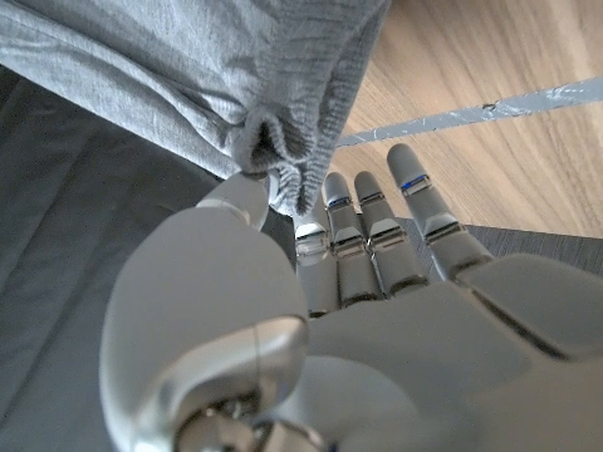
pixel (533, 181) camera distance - 27.3 cm
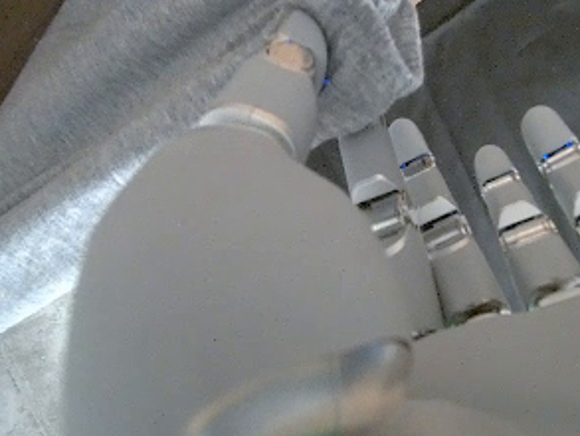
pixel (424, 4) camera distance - 68.0 cm
